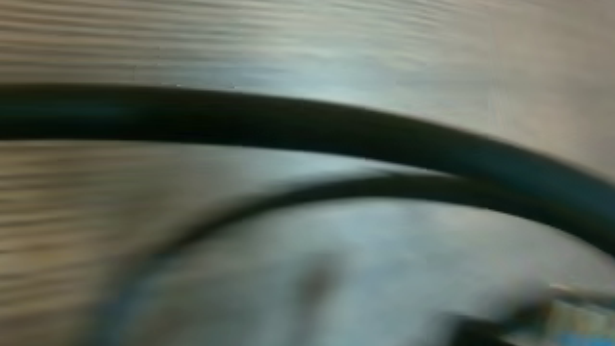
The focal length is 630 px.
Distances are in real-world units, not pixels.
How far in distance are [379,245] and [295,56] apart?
74 millimetres

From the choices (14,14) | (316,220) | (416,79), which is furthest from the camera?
(416,79)

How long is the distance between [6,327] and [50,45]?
65 millimetres

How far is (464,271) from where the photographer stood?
0.258 metres

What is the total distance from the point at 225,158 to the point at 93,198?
3.9 cm

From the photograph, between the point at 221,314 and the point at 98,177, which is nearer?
the point at 98,177

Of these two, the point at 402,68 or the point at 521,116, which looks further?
the point at 521,116

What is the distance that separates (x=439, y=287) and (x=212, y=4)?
0.471 feet

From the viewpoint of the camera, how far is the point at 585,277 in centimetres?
33.4

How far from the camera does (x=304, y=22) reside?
7.22 inches

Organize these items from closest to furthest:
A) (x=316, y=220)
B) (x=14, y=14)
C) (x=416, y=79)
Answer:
(x=14, y=14), (x=316, y=220), (x=416, y=79)

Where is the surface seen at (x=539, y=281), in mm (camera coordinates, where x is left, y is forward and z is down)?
(-108, 302, 52)

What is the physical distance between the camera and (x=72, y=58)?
0.138 meters

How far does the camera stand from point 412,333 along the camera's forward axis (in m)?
0.240

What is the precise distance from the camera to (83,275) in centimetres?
14.6

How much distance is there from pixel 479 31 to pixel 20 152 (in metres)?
0.171

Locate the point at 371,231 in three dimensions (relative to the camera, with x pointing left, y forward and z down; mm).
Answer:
(-21, 216, 20)

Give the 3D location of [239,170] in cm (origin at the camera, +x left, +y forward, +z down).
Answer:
(1.9, 17.4, -0.1)

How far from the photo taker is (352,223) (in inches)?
8.19

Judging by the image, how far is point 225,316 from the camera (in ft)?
0.581

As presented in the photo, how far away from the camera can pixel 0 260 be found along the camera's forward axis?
13.2cm

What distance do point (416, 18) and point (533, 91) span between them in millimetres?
82
